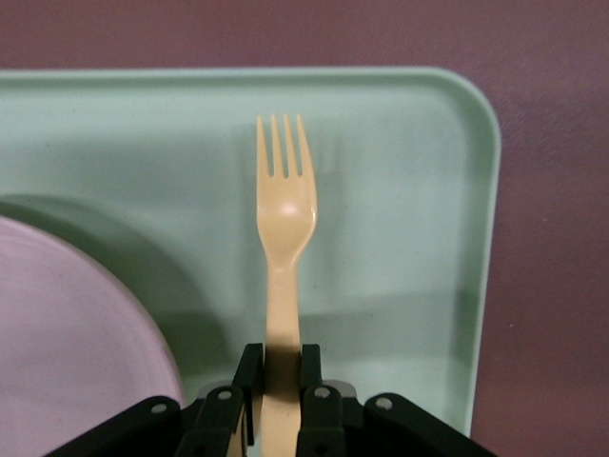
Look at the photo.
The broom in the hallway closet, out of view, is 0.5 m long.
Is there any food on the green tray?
No, there is no food visible on the tray.
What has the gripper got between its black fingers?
A pale yellow-orange fork
how far away is the fork seen at x=282, y=220 from the camera in this shot
15.1 cm
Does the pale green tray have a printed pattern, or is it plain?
It's plain
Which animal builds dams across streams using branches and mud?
The beaver
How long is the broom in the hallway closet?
0.5 m
